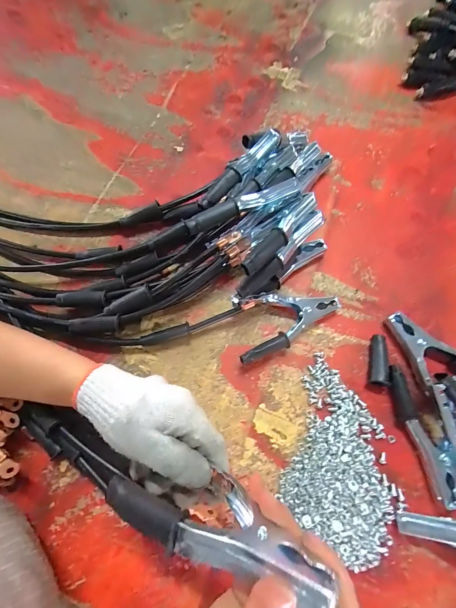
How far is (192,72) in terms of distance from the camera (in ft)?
1.78

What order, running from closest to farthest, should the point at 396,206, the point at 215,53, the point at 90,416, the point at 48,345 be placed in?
the point at 90,416 < the point at 48,345 < the point at 396,206 < the point at 215,53

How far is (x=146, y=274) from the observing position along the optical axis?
0.38 m

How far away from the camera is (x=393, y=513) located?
29.1cm

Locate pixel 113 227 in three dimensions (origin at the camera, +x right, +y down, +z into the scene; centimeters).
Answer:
(-17.1, -11.4, 41.2)

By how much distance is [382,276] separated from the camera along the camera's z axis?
38.9 centimetres

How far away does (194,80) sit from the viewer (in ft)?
1.75

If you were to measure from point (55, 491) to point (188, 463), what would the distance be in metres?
0.20

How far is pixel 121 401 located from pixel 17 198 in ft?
1.34

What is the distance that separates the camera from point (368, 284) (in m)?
0.39

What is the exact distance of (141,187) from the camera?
1.473 ft

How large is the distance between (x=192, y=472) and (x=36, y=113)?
65.4cm

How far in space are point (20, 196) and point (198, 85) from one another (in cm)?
38.5

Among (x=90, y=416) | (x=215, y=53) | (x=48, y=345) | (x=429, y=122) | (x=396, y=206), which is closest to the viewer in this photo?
(x=90, y=416)

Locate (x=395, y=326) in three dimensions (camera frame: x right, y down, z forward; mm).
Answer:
(210, 28, 346)

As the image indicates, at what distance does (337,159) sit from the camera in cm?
46.4

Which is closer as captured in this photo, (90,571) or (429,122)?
(90,571)

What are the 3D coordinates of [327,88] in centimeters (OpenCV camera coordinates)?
(18.9, -41.0, 52.3)

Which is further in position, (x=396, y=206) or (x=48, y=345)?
(x=396, y=206)

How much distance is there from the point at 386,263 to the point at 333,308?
0.394 feet

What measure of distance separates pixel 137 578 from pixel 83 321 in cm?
27.3

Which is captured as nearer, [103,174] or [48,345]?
[48,345]

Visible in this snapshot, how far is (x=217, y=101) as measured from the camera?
0.52m
